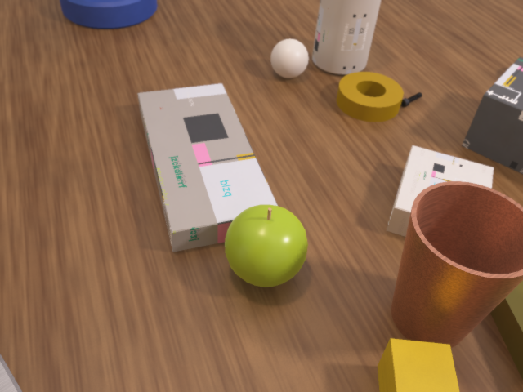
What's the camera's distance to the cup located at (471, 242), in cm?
34.5 centimeters

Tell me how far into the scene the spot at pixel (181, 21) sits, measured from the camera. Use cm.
67.2 centimeters

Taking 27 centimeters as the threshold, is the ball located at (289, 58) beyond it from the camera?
yep

